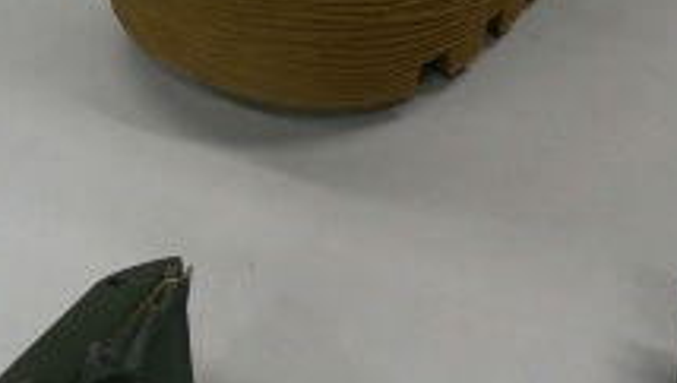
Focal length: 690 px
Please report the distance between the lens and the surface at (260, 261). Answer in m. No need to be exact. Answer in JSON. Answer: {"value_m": 0.12}
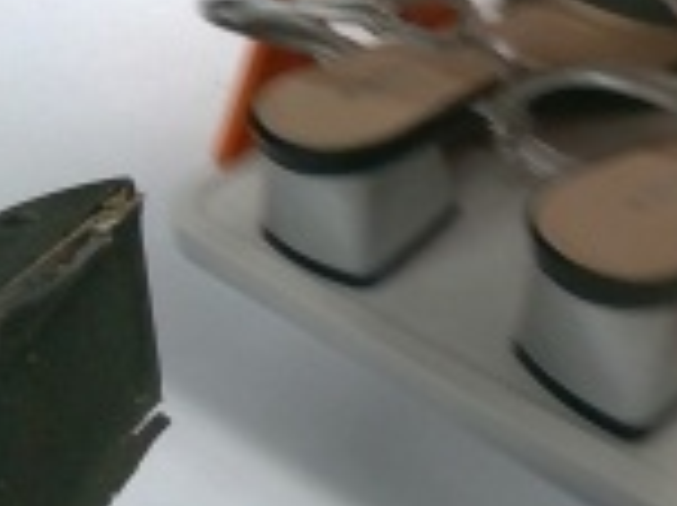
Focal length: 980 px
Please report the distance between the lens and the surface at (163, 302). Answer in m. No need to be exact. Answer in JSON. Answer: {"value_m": 0.34}
